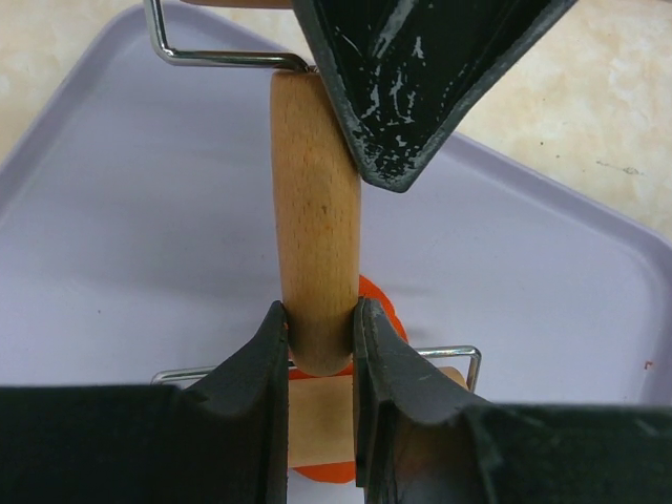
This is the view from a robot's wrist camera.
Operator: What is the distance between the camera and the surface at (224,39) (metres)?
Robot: about 0.231 metres
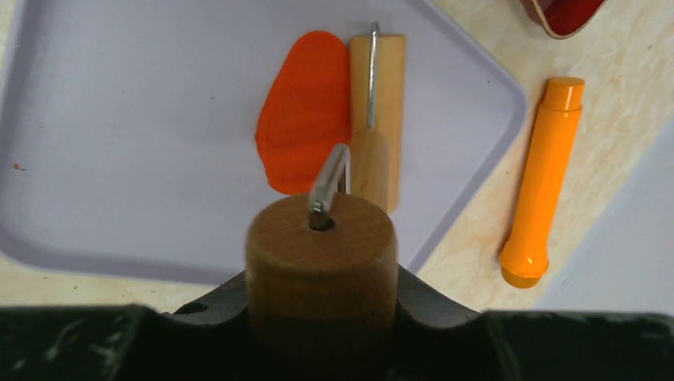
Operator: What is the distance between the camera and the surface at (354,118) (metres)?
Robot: about 0.207 metres
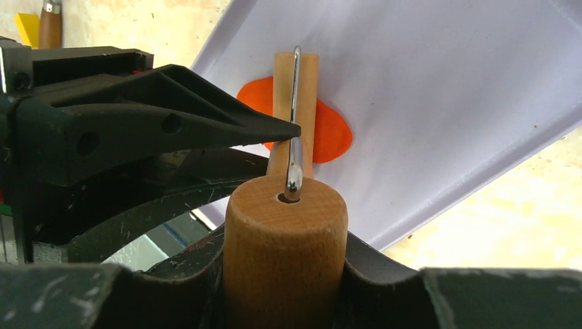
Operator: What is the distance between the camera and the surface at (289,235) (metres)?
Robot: about 0.068 metres
